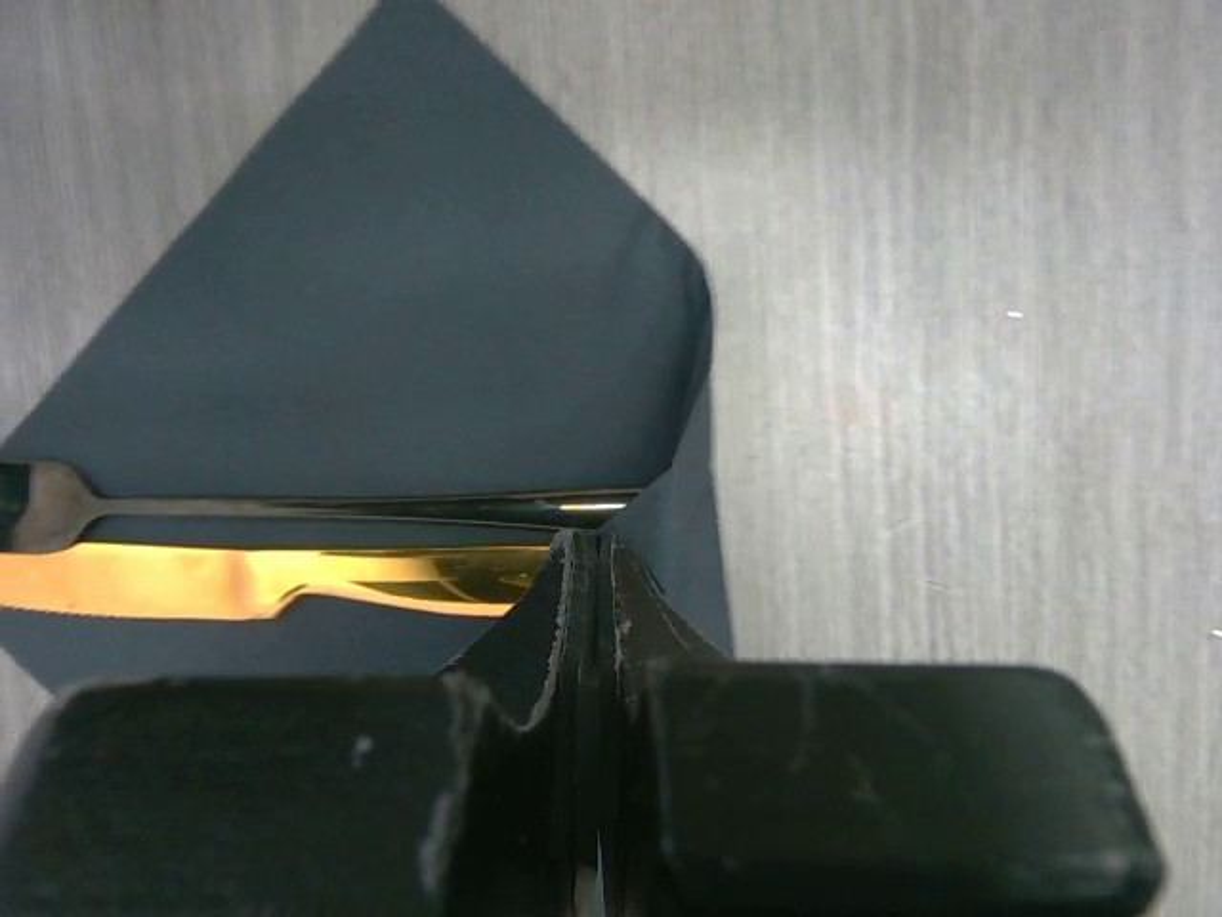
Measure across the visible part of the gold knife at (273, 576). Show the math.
Real size ~ 1.7 cm
Edge pixels: (273, 618), (274, 551)
Size in pixels = sqrt((274 - 273)**2 + (618 - 551)**2) = 67 px
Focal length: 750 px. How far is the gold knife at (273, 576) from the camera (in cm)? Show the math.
Depth = focal length * real size / size in pixels = 750 * 1.7 / 67 = 19.0 cm
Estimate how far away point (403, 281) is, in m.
0.183
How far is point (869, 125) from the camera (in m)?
0.174
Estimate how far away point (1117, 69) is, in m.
0.171
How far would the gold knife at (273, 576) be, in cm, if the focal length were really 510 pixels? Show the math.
Depth = focal length * real size / size in pixels = 510 * 1.7 / 67 = 12.9 cm
